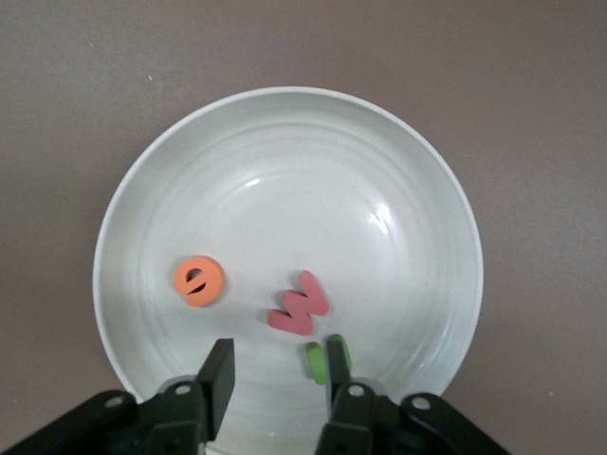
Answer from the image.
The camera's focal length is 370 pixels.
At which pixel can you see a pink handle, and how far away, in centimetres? I can't find the pink handle in this picture.
Distance between the beige plate at <285, 151> and the surface at <332, 67> please
In centimetres, please. 5.5 cm
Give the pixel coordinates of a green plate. The camera can't see the green plate from here.
